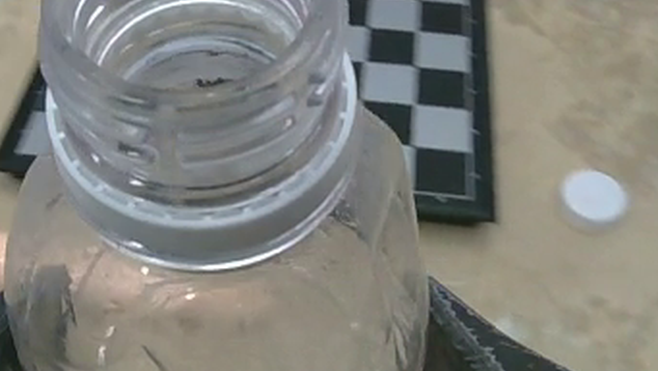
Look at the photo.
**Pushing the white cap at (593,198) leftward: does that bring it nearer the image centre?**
Yes.

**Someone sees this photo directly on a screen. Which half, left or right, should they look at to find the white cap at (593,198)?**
Right.

